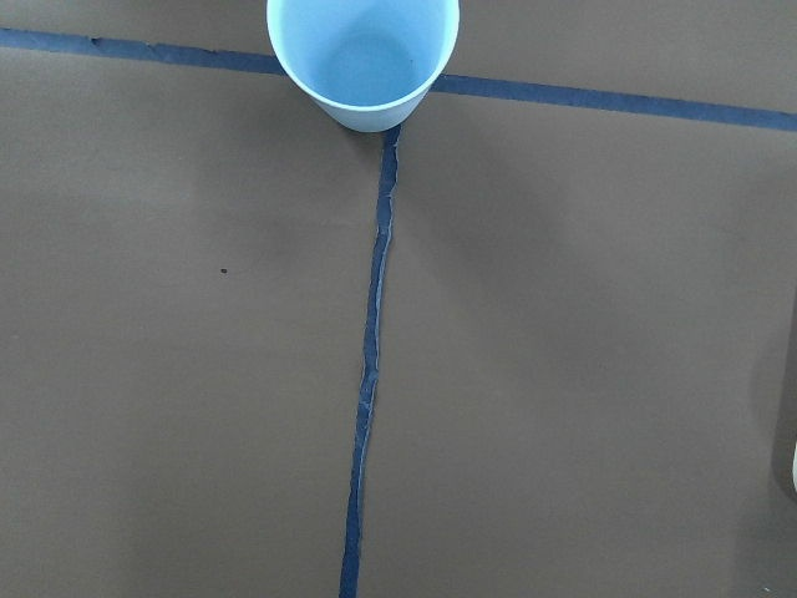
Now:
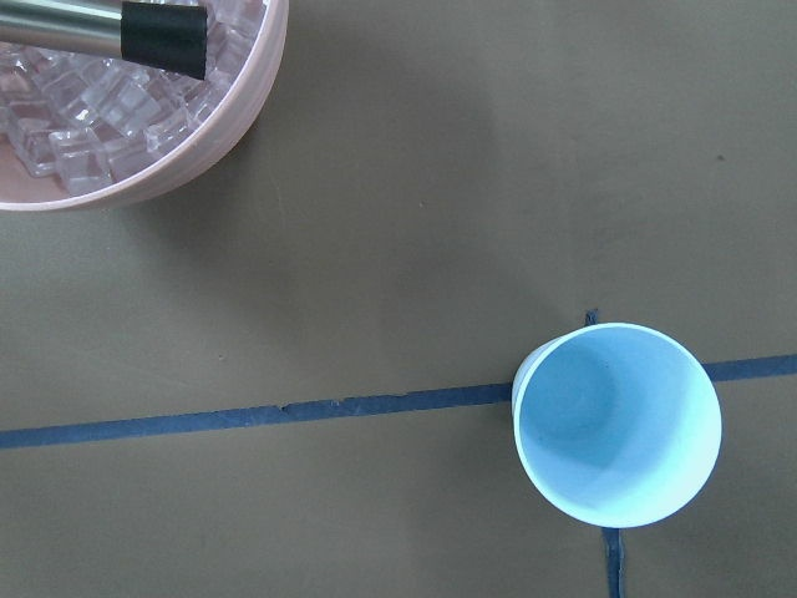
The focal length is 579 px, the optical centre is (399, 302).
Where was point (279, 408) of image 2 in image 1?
[89, 39]
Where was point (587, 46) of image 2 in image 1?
out of view
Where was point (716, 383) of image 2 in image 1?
[506, 101]
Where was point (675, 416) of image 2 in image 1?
[436, 61]
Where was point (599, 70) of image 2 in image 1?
out of view
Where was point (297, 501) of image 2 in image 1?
[91, 133]
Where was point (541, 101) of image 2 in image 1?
out of view
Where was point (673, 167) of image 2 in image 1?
out of view
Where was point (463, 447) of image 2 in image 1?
[263, 113]
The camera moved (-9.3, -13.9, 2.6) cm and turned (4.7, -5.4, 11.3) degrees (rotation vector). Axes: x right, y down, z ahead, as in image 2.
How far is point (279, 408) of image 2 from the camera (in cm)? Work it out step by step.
In image 1: (89, 39)
Lens distortion: small
Corrected for the turn = (89, 39) rotated by (-4.7, 5.4, -11.3) degrees = (126, 160)
Disparity in y = 160 - 408 = -248 px
Pixels from centre = 160 - 302 = -142 px
Depth = (focal length * move down - pixels from centre * move ahead) / disparity = (579 * (-13.9) - (-142) * 2.6) / (-248) = (-8048.1 - (-369.2)) / (-248) = -7678.9 / (-248) = 31.0 cm
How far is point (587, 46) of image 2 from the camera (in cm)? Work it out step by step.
In image 1: out of view, so can't triangulate
Depth by eye: about 30.3 cm
